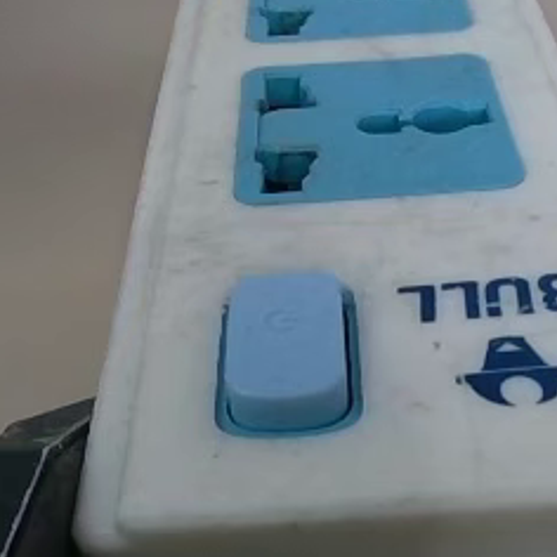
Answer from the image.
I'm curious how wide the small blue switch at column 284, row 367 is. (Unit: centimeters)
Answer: 1.0 cm
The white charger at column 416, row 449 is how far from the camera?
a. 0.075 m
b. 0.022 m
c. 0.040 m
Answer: a
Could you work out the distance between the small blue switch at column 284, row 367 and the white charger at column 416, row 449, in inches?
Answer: 0.5 in
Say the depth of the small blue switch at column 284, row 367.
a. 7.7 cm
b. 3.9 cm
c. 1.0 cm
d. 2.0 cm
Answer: a
